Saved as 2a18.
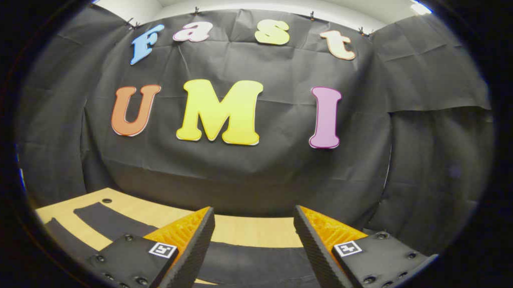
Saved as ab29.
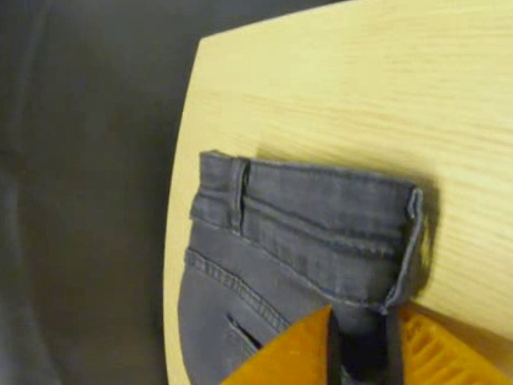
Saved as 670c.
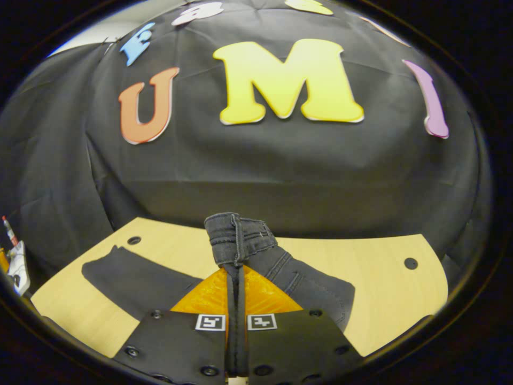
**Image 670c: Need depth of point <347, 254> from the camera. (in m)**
0.424 metres

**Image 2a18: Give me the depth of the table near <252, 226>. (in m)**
0.536 metres

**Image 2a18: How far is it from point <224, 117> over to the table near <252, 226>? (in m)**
0.517 metres

